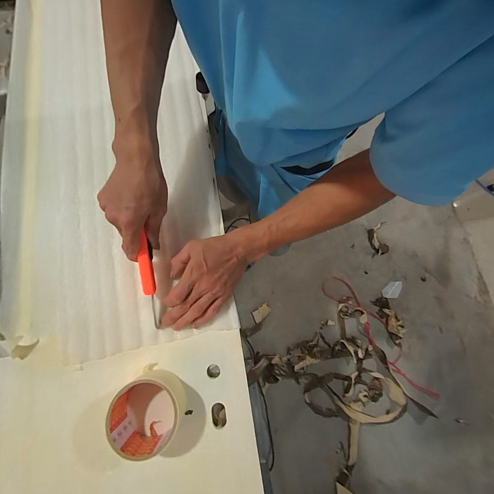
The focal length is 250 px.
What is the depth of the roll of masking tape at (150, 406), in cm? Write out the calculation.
Endpoints: (171, 372), (120, 456)
Actual size: about 12.0 cm
Size in pixels = sqrt((171 - 120)^2 + (456 - 372)^2) = 98 px
Distance from the camera = focal length * actual size / size in pixels = 250 * 12.0 / 98 = 30.6 cm
